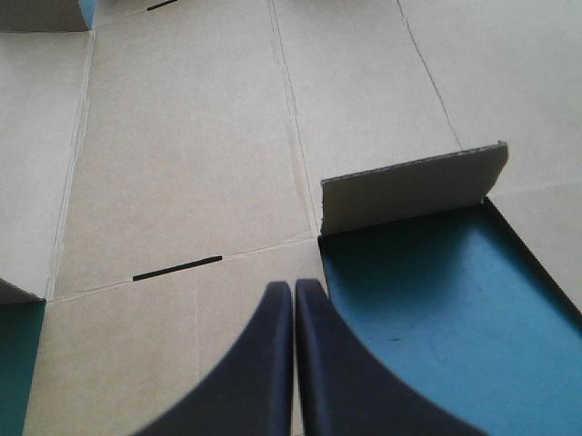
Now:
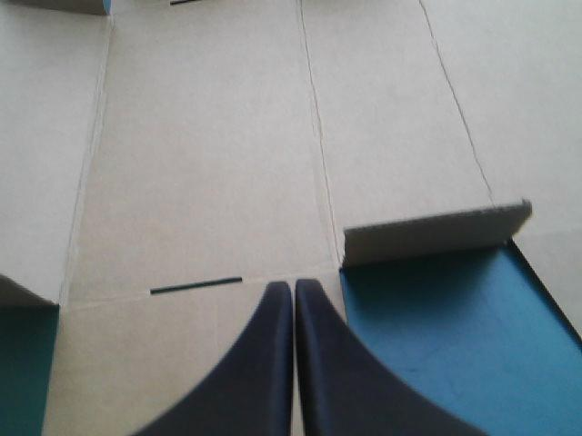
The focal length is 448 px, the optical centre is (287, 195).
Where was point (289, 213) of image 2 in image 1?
[267, 191]
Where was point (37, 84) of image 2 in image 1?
[25, 97]
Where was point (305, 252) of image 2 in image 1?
[283, 227]
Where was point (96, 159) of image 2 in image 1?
[80, 159]
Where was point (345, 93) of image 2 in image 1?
[318, 75]
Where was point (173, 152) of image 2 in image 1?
[153, 145]
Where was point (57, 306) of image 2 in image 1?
[43, 300]
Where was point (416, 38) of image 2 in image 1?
[386, 18]
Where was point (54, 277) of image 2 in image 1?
[39, 272]
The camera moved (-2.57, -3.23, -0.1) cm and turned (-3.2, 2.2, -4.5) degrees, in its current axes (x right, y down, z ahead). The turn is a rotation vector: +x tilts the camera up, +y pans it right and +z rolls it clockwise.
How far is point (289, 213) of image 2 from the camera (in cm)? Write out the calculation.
Match in image 1: (267, 191)
Lens distortion: small
Corrected for the turn = (267, 191) rotated by (3.2, -2.2, 4.5) degrees = (251, 164)
Disparity in y = 164 - 213 = -49 px
Pixels from centre = 164 - 195 = -31 px
Depth = (focal length * move down - pixels from centre * move ahead) / disparity = (448 * (-3.23) - (-31) * (-0.1)) / (-49) = (-1447.04 - 3.1) / (-49) = -1450.14 / (-49) = 29.6 cm
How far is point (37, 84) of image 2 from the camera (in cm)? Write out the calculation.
Match in image 1: (25, 97)
Lens distortion: small
Corrected for the turn = (25, 97) rotated by (3.2, -2.2, 4.5) degrees = (7, 46)
Disparity in y = 46 - 84 = -38 px
Pixels from centre = 46 - 195 = -149 px
Depth = (focal length * move down - pixels from centre * move ahead) / disparity = (448 * (-3.23) - (-149) * (-0.1)) / (-38) = (-1447.04 - 14.9) / (-38) = -1461.94 / (-38) = 38.5 cm
